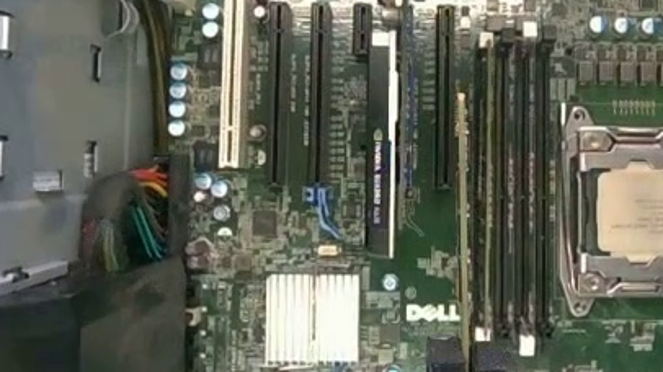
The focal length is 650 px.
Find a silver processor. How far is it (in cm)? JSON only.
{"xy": [637, 211], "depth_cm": 31.4}
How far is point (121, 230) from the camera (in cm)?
26.3
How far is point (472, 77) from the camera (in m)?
0.32
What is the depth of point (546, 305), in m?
0.31
